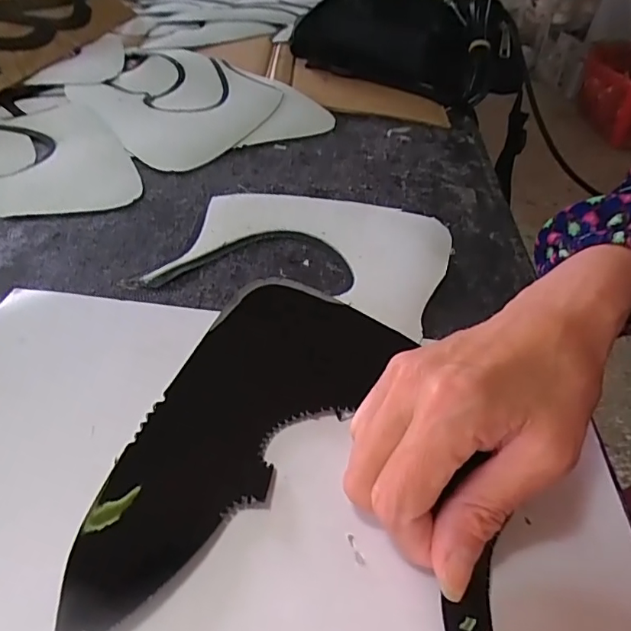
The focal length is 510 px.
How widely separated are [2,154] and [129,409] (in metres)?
0.291

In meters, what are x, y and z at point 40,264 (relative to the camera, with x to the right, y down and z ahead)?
(-0.166, -0.031, 0.312)

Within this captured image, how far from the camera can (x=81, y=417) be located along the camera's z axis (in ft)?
0.771

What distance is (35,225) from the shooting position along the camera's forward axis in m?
0.342

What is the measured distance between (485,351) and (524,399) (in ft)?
0.076

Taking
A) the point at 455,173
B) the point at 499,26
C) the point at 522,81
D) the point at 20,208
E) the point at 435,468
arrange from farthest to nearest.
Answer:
the point at 522,81, the point at 499,26, the point at 455,173, the point at 20,208, the point at 435,468

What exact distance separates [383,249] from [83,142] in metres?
0.273

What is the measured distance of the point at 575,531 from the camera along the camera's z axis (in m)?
0.214

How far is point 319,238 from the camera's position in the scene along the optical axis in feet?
1.160

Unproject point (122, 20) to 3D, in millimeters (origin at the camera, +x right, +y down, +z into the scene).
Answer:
(-256, -391, 681)

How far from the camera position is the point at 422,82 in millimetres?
615

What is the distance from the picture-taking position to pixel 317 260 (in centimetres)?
33.6

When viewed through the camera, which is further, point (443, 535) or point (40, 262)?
point (40, 262)

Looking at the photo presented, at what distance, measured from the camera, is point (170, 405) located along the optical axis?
24.0 cm

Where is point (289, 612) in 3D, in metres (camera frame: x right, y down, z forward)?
(-0.009, 0.106, 0.183)

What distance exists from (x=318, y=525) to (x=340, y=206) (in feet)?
0.810

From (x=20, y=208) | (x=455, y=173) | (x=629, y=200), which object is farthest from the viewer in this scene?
(x=455, y=173)

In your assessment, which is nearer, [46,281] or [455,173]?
[46,281]

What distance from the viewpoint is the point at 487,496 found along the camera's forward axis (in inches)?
7.12

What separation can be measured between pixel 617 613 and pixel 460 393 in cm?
10.6

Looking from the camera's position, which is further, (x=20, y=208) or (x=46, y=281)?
(x=20, y=208)

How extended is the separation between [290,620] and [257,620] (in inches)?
0.45

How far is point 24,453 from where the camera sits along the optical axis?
0.223 m
